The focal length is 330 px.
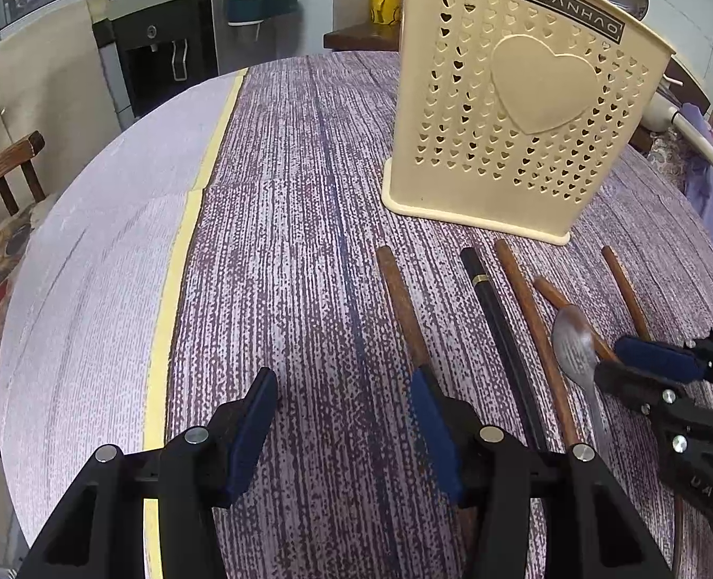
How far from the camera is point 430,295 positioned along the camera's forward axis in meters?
0.156

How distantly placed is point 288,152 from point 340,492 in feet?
0.714

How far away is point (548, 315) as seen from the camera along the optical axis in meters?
0.153

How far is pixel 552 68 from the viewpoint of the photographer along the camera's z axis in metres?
0.099

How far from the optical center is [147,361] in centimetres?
12.4

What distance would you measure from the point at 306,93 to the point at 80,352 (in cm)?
30.9

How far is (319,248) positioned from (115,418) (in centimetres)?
13.3

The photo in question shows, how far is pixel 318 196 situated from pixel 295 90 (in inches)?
7.56

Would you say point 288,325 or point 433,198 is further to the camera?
point 433,198

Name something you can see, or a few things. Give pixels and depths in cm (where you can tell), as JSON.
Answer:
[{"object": "metal spoon", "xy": [575, 343], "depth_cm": 13.0}, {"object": "cream utensil holder", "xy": [530, 109], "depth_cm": 12.0}, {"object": "water dispenser", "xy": [159, 51]}, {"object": "wooden chair", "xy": [0, 173]}]

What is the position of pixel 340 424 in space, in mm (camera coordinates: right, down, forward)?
(-6, 52, 118)

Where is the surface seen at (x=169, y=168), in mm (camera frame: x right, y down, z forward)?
(-144, -94, 210)

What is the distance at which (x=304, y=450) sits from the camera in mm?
111

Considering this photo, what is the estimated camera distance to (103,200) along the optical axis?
0.188 m

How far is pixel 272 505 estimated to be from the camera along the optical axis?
0.318ft

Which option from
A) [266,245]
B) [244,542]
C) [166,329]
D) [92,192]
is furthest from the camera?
[92,192]

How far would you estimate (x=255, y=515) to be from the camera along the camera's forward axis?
0.094 metres
